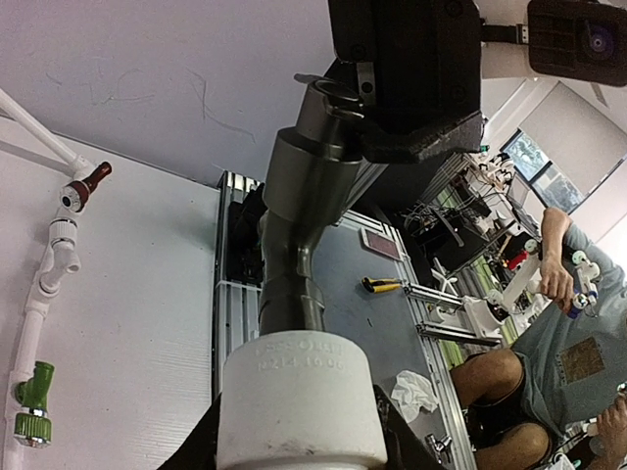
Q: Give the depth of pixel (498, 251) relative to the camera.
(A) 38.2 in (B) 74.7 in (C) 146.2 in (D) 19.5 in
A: (C) 146.2 in
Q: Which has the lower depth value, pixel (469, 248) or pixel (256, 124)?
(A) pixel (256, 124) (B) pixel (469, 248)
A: (A) pixel (256, 124)
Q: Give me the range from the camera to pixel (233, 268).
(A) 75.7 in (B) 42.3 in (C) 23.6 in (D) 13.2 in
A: (C) 23.6 in
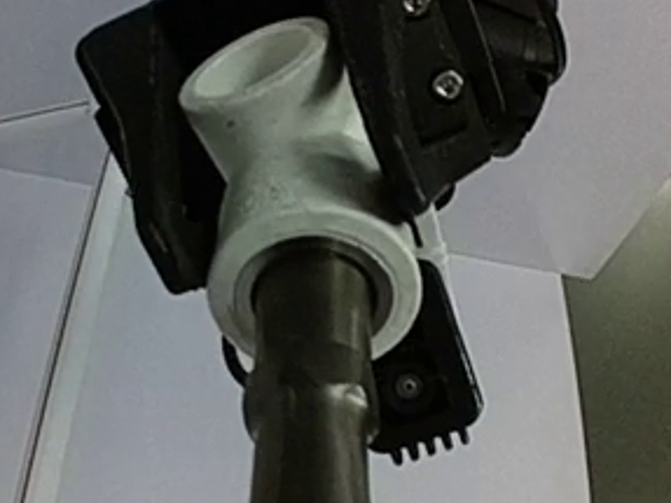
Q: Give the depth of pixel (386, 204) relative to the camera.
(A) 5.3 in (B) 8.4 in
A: (A) 5.3 in
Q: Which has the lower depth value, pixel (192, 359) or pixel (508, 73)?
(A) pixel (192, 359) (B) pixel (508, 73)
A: (B) pixel (508, 73)
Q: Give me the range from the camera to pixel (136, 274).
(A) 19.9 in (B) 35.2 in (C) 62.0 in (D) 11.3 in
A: (B) 35.2 in
